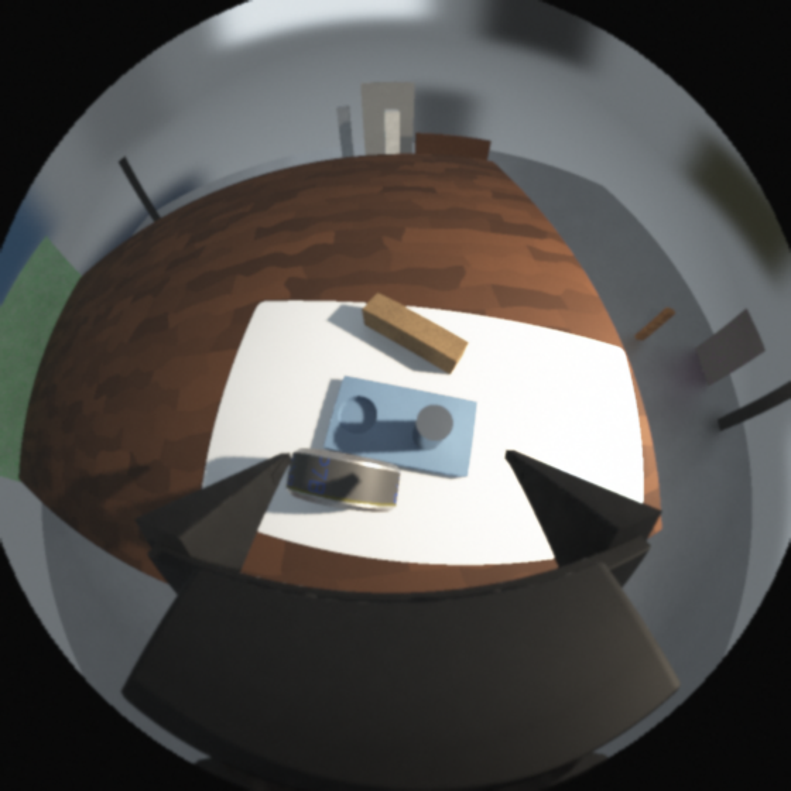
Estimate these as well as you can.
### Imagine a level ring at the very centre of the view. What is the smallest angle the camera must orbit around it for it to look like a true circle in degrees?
21

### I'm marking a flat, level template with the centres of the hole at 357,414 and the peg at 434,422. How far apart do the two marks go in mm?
67

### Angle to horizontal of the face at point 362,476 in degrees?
26

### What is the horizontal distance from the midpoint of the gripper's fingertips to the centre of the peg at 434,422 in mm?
45

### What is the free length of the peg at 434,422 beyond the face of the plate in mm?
46

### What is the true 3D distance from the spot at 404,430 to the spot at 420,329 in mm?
99

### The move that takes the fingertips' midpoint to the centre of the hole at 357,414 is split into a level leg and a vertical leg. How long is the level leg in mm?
65

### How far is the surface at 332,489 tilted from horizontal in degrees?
3

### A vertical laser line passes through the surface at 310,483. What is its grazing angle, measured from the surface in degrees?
72

